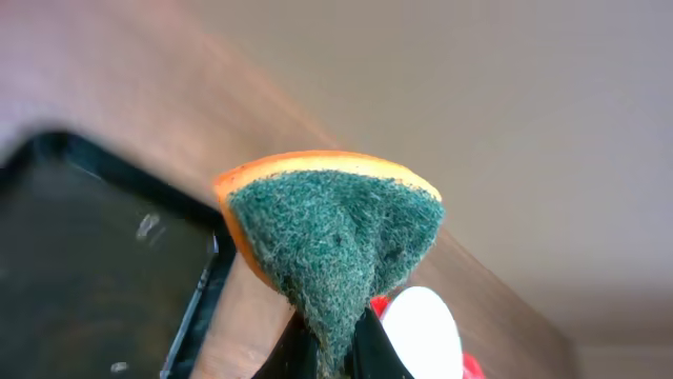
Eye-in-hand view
**Question:** What's the camera depth reading for the surface at <108, 244>?
**Answer:** Approximately 28.2 cm

**Question:** Find the distance between the surface at <343, 286> and the camera.
**Answer:** Approximately 7.6 cm

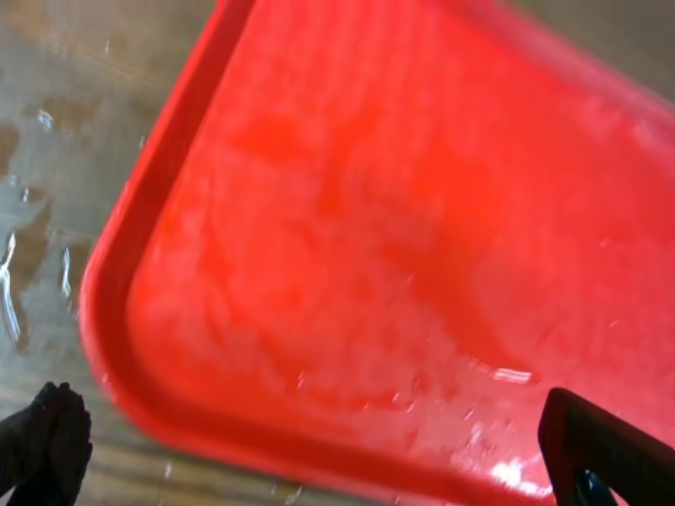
**Question:** What's the camera depth reading for the surface at <509, 189>?
**Answer:** Approximately 26.1 cm

**Question:** Find the distance between the surface at <315, 145> and the camera.
**Answer:** Approximately 21.4 cm

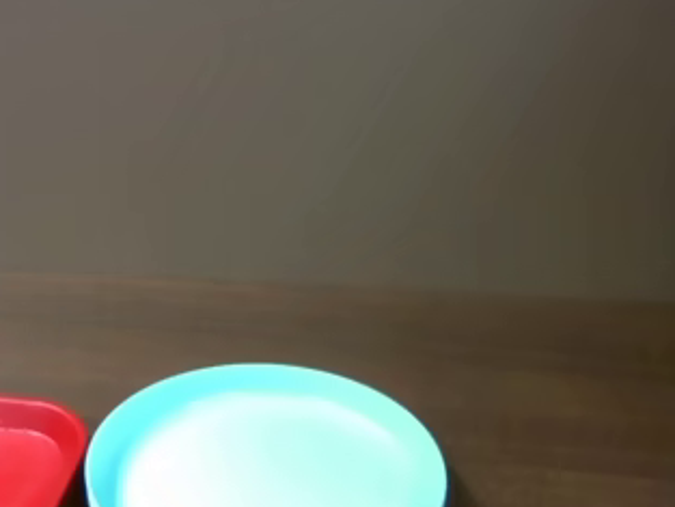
**Question:** What's the camera depth reading for the surface at <57, 339>?
**Answer:** Approximately 50.4 cm

**Question:** Find the distance between the surface at <466, 160> and the camera.
**Answer:** Approximately 60.9 cm

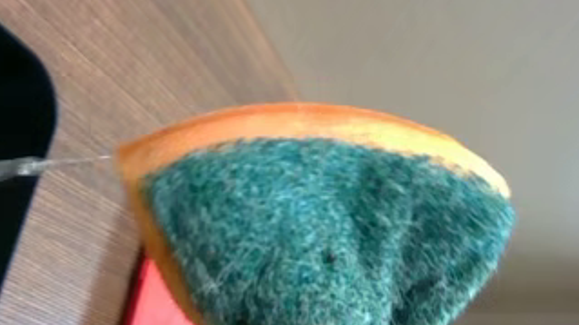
**Question:** What's the camera depth reading for the surface at <88, 49>?
**Answer:** Approximately 33.6 cm

**Question:** Find the distance between the surface at <518, 20> and the camera.
**Answer:** Approximately 51.0 cm

